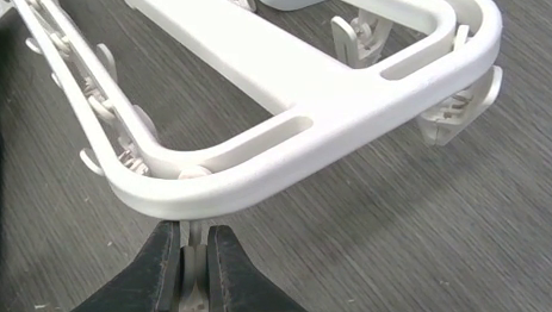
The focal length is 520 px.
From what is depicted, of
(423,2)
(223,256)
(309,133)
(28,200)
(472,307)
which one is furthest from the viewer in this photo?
(28,200)

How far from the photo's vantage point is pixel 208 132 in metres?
0.322

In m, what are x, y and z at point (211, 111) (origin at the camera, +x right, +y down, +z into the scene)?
(-0.042, -0.028, 0.327)

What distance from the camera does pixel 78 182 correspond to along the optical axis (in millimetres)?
320

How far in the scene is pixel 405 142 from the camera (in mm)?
305

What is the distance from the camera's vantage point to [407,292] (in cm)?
27.7

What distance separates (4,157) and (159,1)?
0.192 meters

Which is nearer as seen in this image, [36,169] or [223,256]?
[223,256]

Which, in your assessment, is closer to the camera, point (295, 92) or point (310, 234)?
point (295, 92)

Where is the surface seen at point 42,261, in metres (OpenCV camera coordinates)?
(-0.146, 0.066, 0.304)

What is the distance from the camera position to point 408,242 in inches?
11.24

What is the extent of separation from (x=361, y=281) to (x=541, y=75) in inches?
6.05

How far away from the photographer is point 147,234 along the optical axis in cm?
30.3

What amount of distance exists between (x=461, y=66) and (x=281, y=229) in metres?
0.162

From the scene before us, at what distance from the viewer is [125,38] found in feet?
1.168

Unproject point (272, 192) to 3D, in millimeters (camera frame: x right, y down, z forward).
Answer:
(-1, 9, 135)

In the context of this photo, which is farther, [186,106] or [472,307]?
[186,106]

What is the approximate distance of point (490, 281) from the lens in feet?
0.900

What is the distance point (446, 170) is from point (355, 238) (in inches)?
2.44

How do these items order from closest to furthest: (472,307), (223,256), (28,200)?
(223,256) → (472,307) → (28,200)

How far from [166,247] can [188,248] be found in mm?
13

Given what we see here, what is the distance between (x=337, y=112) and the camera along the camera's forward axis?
14.2 cm

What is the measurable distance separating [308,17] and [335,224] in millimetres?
138
